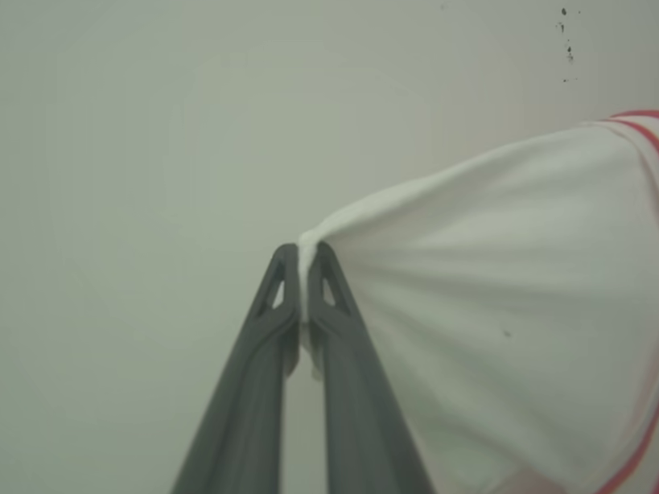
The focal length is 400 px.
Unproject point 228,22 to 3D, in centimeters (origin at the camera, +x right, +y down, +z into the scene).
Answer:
(-9.4, -20.9, 35.2)

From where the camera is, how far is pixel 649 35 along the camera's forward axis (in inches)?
13.30

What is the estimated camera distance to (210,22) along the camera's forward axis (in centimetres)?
35.4

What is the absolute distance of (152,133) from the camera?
1.181ft

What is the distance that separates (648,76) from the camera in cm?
33.3

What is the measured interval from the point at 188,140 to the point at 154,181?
5.1cm

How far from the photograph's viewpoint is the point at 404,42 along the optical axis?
1.191 feet

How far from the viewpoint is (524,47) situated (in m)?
0.36

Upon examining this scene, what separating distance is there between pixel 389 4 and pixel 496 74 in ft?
0.40

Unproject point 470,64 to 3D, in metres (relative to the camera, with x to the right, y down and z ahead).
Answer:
(0.136, -0.176, 0.371)

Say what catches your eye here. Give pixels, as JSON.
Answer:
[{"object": "white side panel", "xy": [516, 287]}]

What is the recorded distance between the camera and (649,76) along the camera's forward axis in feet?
1.09

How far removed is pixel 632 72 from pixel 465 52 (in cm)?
14.6

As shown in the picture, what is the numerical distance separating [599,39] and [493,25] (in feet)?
0.32

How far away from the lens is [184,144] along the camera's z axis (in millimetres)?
370
